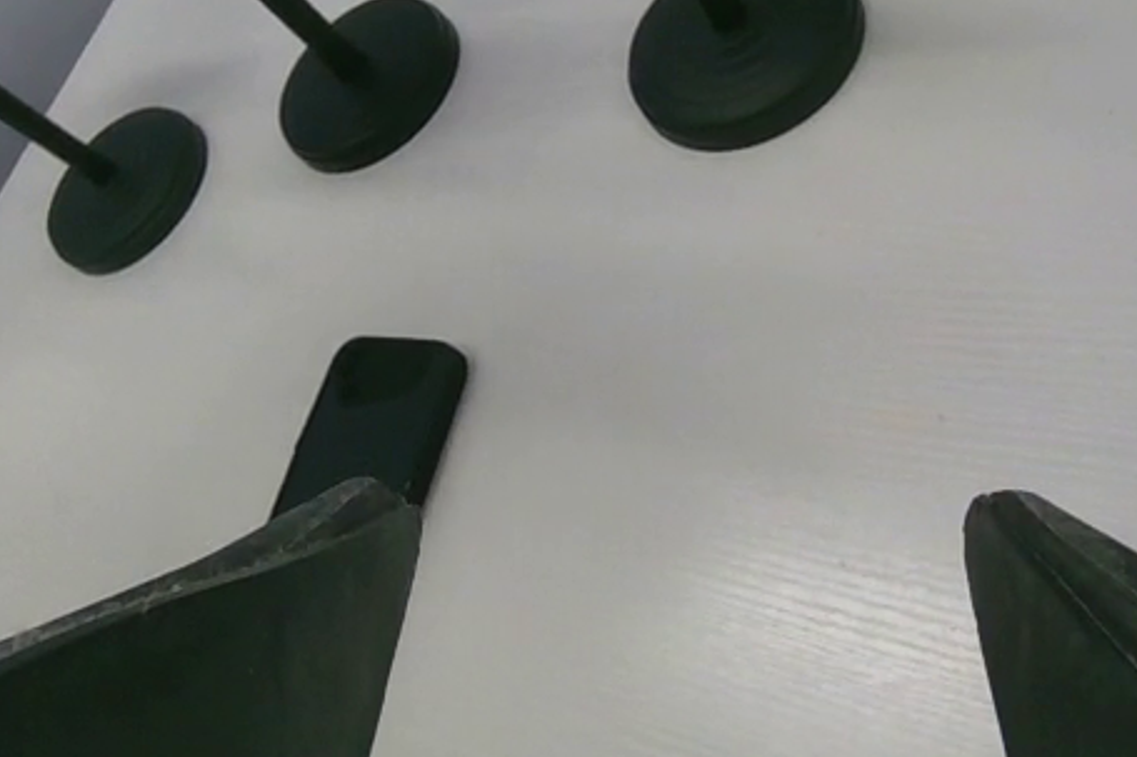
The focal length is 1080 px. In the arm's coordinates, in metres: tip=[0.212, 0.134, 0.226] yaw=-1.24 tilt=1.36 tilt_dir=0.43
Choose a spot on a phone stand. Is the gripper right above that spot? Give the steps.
Phone stand: at (753, 28)
Spot straight below the gripper: (988, 721)
Gap right in the picture ≈ -0.068 m
Gap up in the picture ≈ 0.296 m
Picture right, in the arm's axes = (cos(yaw), sin(yaw)) = (cos(-1.24), sin(-1.24)) = (0.325, -0.946)
Picture up, in the arm's axes = (-sin(yaw), cos(yaw)) = (0.946, 0.325)
Move = gap right · picture right + gap up · picture up = -0.068 · (0.325, -0.946) + 0.296 · (0.946, 0.325) = (0.258, 0.161) m
Target = tip + move = (0.212, 0.134) + (0.258, 0.161) = (0.470, 0.295) m
Length of the move = √(0.258² + 0.161²) = 0.304 m
Lined up (within 0.02 m)? 0.304 ≥ 0.02, so no
